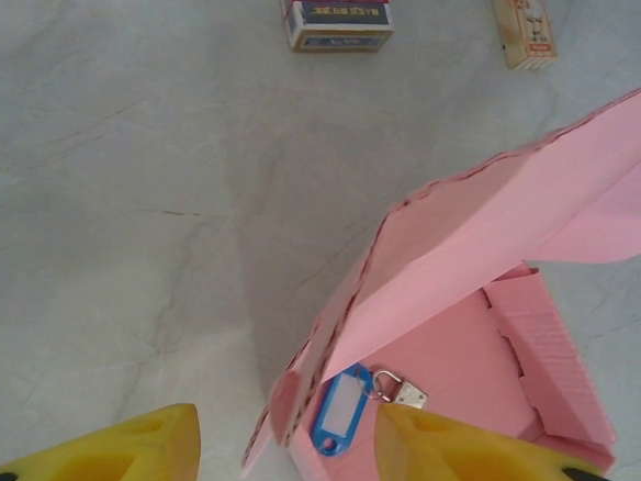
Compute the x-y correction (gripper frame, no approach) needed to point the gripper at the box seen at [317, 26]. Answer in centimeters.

right: 1.8 cm, up: 8.7 cm

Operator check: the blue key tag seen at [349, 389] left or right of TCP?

right

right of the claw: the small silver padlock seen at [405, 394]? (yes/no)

yes

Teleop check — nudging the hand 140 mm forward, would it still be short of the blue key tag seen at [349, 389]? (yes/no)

no

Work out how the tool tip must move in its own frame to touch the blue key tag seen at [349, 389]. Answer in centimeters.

right: 3.4 cm, down: 8.4 cm, forward: 10.5 cm

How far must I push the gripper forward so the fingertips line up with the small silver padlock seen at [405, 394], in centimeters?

10.9 cm

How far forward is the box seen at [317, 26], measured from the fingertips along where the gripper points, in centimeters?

20.0 cm

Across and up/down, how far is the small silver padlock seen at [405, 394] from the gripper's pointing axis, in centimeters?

right: 6.5 cm, down: 9.1 cm

